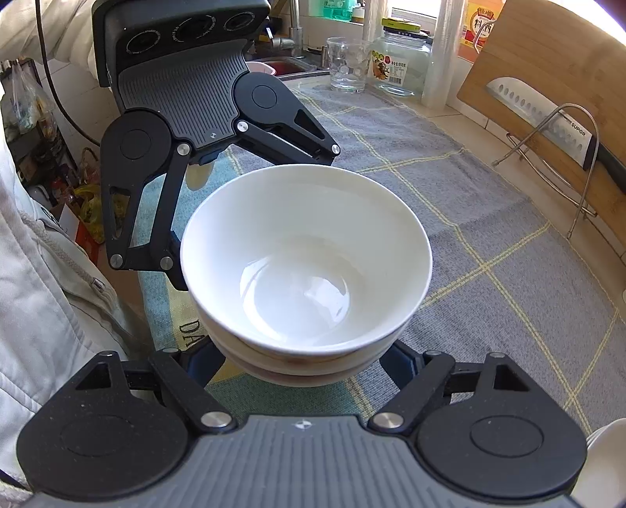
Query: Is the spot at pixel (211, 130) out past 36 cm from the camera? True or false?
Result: false
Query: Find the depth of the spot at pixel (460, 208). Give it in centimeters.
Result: about 26.5 cm
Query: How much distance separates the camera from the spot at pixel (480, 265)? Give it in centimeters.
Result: about 22.3 cm
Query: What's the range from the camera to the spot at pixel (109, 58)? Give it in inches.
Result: about 3.6 in
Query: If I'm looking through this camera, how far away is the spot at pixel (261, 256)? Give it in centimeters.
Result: about 15.2 cm
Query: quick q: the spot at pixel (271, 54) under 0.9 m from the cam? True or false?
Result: true
